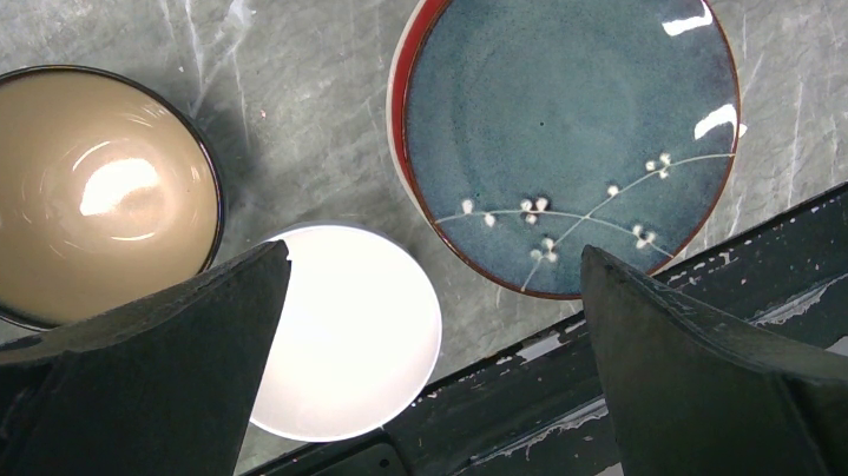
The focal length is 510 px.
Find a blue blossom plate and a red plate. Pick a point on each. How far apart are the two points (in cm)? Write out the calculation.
Blue blossom plate: pixel (567, 99), depth ≈ 31.6 cm
Red plate: pixel (412, 30), depth ≈ 27.8 cm
Offset in the image plane ≈ 9.9 cm
Depth offset = 31.6 − 27.8 = 3.8 cm
Distance = √(offset in the image plane² + depth offset²) = √(9.9² + 3.8²) = 10.6 cm
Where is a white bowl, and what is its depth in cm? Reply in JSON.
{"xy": [356, 328], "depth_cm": 28.3}
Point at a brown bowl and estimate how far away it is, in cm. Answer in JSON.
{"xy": [79, 189], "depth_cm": 26.9}
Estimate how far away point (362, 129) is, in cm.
31.1
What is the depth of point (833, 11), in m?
0.364
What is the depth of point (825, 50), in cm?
36.7
